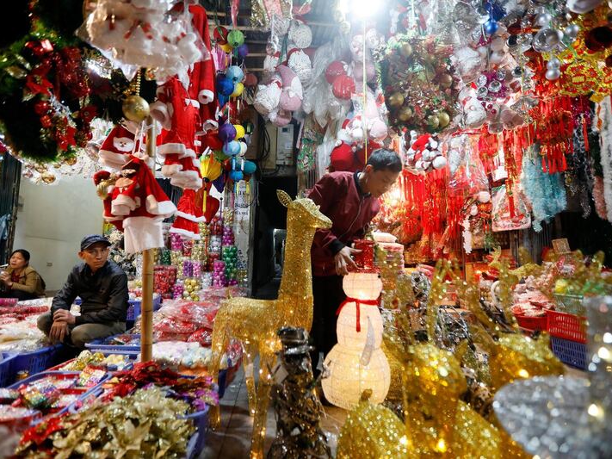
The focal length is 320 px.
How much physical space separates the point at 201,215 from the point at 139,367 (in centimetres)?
201

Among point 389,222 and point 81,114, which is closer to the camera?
point 81,114

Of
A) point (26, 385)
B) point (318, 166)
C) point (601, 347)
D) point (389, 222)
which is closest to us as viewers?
point (601, 347)

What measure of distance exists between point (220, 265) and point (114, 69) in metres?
3.94

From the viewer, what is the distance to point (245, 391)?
2.26 meters

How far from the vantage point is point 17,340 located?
241 centimetres

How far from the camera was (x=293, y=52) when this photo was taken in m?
3.85

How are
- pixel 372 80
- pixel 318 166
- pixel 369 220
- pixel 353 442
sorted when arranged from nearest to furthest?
pixel 353 442 < pixel 369 220 < pixel 372 80 < pixel 318 166

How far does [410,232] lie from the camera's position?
22.2 feet

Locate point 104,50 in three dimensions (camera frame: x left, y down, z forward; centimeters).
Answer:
(68, -60, 105)

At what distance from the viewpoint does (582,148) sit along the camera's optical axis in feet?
12.9

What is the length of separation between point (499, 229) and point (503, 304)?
4569 millimetres

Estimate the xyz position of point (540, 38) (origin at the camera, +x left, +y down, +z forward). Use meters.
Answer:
(-1.39, -1.13, 1.90)

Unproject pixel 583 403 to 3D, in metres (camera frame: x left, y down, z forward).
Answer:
(-0.40, 0.25, 0.46)

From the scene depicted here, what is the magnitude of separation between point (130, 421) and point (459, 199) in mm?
5558

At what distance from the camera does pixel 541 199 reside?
4.22m

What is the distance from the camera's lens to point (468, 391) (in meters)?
1.05

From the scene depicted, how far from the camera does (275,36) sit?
11.5ft

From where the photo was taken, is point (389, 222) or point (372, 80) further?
point (389, 222)

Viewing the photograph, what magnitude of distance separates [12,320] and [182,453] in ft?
10.7

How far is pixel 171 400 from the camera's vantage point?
3.88 ft

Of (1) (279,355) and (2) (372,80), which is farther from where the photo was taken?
(2) (372,80)

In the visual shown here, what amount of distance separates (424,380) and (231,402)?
162 cm
